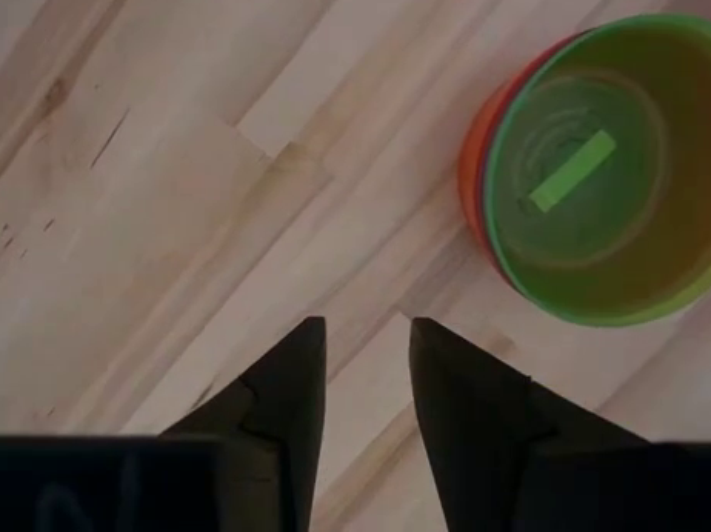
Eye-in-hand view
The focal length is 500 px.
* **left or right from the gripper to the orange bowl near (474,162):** right
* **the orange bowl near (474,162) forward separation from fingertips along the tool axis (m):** 0.103
